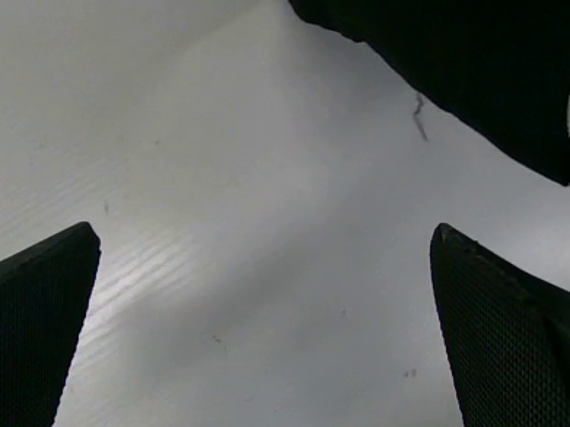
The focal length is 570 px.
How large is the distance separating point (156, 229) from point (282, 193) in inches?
3.20

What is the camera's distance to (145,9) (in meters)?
0.371

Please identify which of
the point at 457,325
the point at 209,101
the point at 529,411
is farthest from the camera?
the point at 209,101

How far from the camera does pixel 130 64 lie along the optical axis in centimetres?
36.4

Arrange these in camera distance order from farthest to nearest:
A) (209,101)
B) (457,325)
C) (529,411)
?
1. (209,101)
2. (457,325)
3. (529,411)

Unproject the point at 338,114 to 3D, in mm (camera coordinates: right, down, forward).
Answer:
(36, -67, 383)

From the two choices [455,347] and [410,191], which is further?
[410,191]

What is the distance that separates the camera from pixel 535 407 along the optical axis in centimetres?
9.1

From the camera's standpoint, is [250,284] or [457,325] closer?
[457,325]

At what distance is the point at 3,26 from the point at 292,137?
197 mm

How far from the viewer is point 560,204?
1.314 ft

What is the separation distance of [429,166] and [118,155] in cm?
20.4

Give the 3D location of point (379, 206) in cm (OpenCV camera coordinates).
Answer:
(6.2, -0.5, 37.7)

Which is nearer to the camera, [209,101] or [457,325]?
[457,325]

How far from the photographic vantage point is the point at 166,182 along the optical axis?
35.6 cm

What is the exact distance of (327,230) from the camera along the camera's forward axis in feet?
1.208

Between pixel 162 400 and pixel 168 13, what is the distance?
0.798 feet

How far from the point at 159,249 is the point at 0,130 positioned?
0.121 metres

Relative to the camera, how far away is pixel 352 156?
0.380 m

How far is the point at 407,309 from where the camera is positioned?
0.369 m

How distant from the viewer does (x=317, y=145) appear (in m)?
0.377

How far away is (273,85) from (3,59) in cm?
17.1

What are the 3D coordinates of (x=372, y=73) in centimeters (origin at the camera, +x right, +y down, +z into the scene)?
(6.1, -9.7, 39.2)
